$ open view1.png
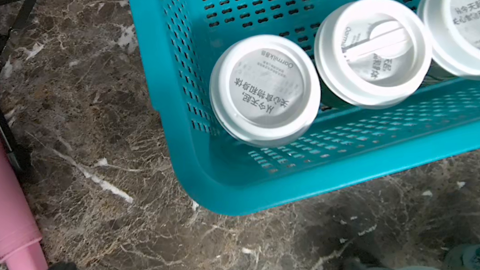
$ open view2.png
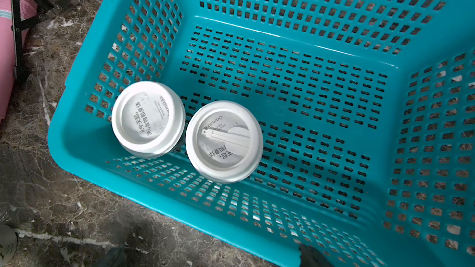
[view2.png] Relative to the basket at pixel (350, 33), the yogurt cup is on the left in the image.
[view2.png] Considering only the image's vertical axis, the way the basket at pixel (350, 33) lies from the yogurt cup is up.
